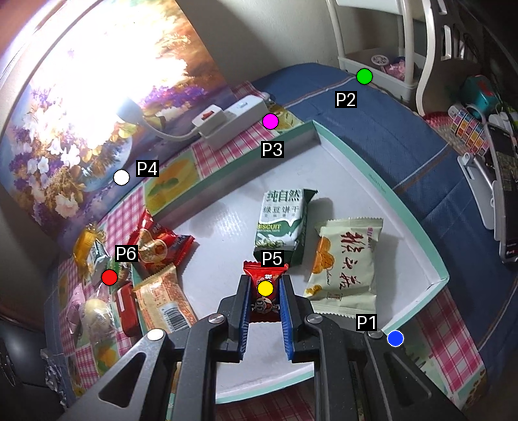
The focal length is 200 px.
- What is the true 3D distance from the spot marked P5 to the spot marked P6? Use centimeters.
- 29 centimetres
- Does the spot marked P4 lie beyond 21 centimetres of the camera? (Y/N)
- Y
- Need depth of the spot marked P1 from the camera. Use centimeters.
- 13 centimetres
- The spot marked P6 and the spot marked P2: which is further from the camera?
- The spot marked P2
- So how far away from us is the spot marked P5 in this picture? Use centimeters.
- 11 centimetres
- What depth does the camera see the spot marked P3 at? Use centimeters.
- 29 centimetres
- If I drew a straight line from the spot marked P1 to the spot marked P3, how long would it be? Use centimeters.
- 33 centimetres
